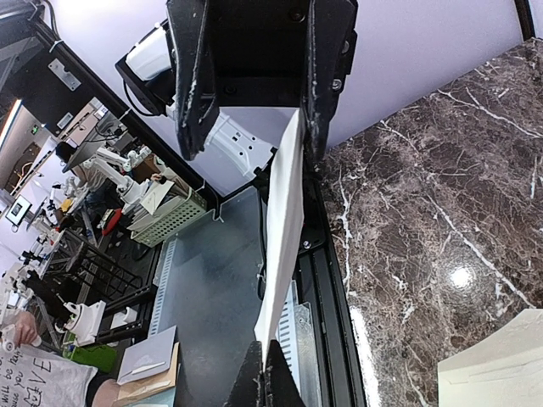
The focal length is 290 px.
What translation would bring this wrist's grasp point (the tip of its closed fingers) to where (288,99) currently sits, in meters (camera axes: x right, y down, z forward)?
(0.014, -0.112, 0.067)

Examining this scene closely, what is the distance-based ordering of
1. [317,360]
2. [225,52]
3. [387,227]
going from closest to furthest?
[225,52], [317,360], [387,227]

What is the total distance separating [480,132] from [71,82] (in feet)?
3.22

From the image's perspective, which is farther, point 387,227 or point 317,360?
point 387,227

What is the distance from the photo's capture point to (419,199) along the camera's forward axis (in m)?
0.43

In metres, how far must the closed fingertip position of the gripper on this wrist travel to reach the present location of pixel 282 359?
0.02

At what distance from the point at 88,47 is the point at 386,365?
81.6 centimetres

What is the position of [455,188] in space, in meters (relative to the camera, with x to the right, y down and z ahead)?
(0.304, -0.025, 0.393)

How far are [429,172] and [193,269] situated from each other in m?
0.57

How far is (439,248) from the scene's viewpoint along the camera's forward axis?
0.36m

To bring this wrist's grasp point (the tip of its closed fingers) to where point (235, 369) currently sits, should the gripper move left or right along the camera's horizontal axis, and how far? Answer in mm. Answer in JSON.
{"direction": "left", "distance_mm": 48}

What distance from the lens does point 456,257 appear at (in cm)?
33.0

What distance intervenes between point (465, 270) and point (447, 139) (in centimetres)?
26.4

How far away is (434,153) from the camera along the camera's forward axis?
0.46 m

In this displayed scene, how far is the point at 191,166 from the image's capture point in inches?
29.68

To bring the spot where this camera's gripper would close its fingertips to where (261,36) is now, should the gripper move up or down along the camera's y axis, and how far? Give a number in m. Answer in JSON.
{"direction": "up", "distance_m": 0.138}

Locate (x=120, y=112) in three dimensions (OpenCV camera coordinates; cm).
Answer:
(-34.6, -22.1, 62.0)

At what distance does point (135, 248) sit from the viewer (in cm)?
309.2

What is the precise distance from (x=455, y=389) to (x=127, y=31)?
817mm

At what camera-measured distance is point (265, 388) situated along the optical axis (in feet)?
0.23

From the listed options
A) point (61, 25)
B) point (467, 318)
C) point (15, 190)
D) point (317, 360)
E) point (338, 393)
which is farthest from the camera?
point (15, 190)

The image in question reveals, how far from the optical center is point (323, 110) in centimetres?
9.3

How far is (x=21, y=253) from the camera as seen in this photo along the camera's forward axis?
260.5cm

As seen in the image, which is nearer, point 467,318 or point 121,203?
point 467,318

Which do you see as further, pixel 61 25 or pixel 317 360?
pixel 61 25

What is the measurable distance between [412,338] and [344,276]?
0.15m

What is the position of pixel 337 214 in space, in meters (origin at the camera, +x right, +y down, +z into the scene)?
(0.136, 0.018, 0.525)
